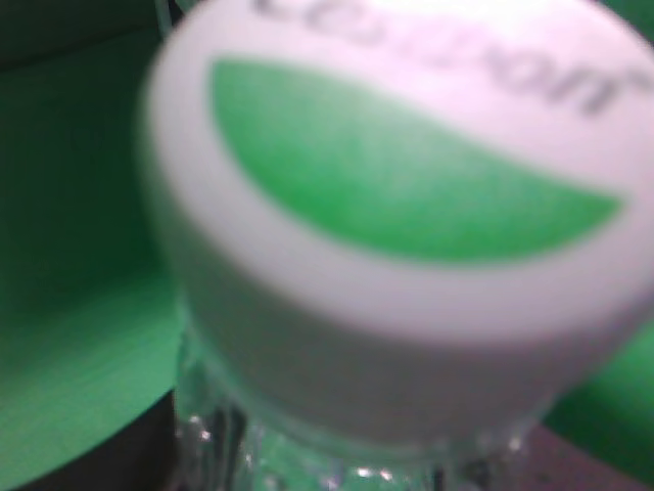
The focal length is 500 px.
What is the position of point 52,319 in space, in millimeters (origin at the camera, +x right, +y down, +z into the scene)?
(-213, 68, 388)

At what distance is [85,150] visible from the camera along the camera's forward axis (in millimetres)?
492

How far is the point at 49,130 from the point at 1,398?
0.878 feet

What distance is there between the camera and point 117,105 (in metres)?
0.532

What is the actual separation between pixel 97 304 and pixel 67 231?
80 millimetres

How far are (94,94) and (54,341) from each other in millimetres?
282

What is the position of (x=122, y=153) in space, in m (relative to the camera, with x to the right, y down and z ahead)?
(-0.204, -0.076, 0.494)

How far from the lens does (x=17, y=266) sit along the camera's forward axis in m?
0.411

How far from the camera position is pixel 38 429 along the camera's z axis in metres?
0.341

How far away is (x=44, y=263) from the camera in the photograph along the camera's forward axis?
1.364ft

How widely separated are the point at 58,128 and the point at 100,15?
0.158m

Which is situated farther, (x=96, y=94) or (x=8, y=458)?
(x=96, y=94)

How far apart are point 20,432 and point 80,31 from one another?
0.431m

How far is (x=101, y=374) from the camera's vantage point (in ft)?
1.206

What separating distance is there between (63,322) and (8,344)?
38 mm

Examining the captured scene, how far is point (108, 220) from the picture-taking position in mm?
448

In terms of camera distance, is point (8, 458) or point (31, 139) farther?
point (31, 139)

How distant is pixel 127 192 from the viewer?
46.7cm

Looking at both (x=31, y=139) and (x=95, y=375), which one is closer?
(x=95, y=375)

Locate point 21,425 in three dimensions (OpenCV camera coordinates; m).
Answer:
(-0.208, 0.131, 0.342)

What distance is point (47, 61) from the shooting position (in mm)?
558
